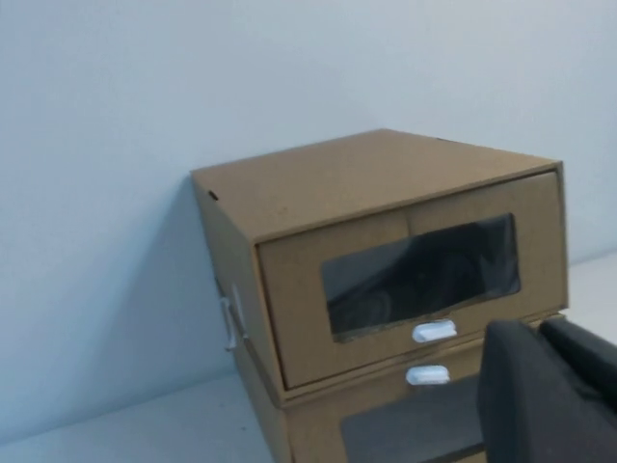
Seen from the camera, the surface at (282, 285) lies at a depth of 367 millimeters.
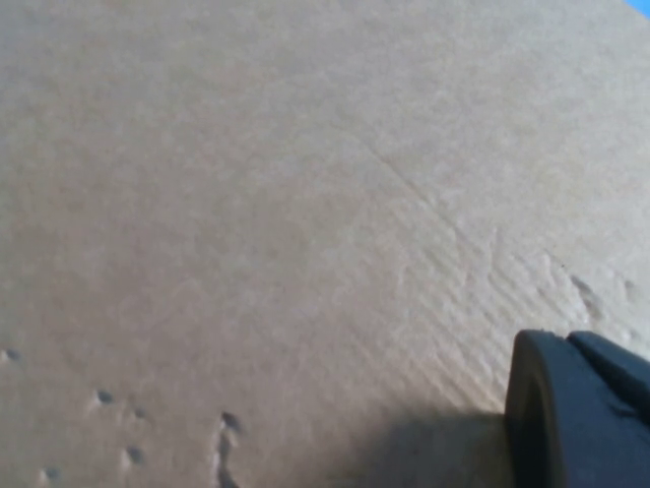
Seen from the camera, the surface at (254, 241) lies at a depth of 135 millimeters.
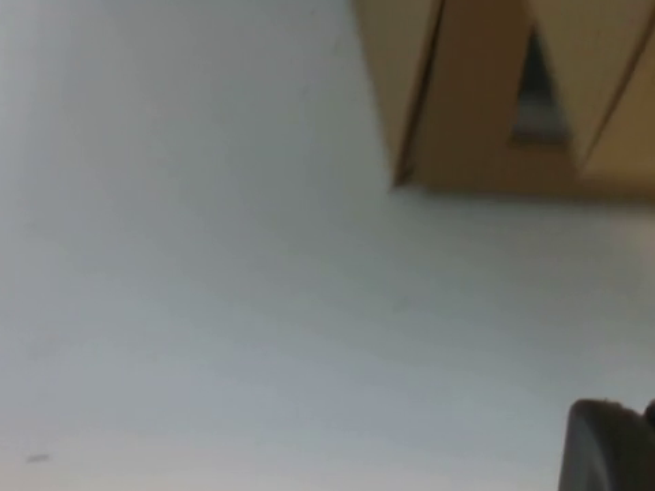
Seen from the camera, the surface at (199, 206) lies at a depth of 382 millimeters.
